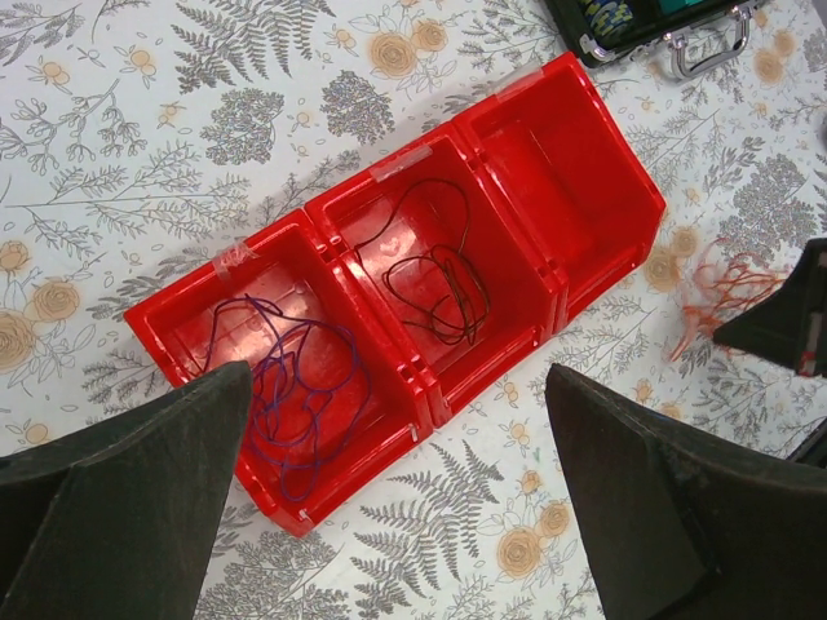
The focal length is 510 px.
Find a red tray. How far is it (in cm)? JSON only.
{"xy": [566, 209], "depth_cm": 45.4}
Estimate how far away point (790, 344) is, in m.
0.387
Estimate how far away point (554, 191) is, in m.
0.452
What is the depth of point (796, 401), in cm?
51.4
